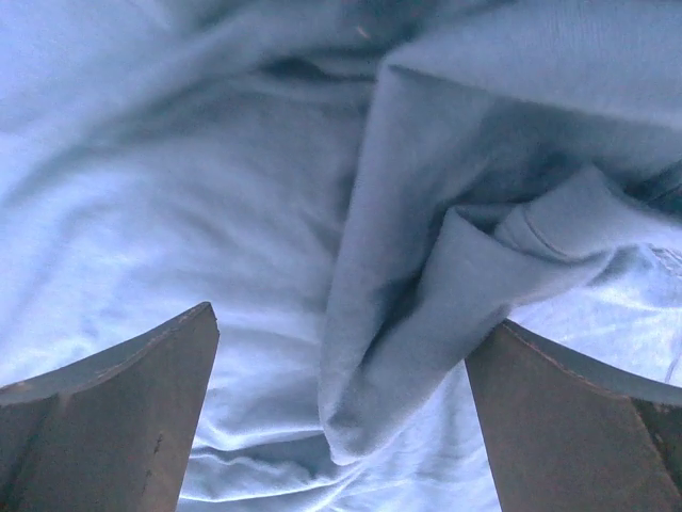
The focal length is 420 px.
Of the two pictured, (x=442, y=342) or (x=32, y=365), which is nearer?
(x=442, y=342)

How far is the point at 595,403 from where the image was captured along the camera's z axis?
0.069 meters

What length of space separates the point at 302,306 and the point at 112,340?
8.8 centimetres

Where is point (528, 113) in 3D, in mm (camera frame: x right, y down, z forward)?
(50, -39, 107)

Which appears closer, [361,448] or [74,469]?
[74,469]

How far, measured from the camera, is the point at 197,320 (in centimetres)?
12.8

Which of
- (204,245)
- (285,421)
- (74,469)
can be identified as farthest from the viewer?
(285,421)

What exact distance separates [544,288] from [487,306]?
15 millimetres

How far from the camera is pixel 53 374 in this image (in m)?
0.084

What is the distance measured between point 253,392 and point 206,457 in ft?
0.187

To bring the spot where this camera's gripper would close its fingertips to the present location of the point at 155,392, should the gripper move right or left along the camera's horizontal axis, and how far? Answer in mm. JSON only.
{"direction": "left", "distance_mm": 43}

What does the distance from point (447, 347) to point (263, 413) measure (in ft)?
0.349

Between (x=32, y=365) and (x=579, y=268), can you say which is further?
(x=32, y=365)

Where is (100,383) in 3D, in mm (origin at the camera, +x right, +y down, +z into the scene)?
(-46, 23, 78)

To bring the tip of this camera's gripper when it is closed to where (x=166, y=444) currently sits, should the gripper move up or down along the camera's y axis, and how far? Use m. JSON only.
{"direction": "down", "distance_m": 0.029}

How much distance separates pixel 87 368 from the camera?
0.086 m

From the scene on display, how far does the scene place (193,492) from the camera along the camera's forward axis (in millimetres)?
216

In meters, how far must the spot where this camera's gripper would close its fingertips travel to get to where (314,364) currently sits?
0.039

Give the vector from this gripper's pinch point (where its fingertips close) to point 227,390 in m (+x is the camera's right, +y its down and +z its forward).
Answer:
(-0.050, 0.041, 0.039)

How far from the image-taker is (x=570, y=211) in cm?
10.2

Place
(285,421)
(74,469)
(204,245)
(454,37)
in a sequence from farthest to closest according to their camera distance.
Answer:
(285,421) → (204,245) → (454,37) → (74,469)

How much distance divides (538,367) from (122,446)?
90 millimetres

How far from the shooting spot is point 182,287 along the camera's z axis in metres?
0.160

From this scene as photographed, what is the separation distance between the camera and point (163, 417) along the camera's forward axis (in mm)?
104

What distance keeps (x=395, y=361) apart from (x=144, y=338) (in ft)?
0.237

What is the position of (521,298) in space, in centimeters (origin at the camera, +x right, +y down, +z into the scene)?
(4.8, 0.9, 10.9)

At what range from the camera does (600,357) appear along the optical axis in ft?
0.557
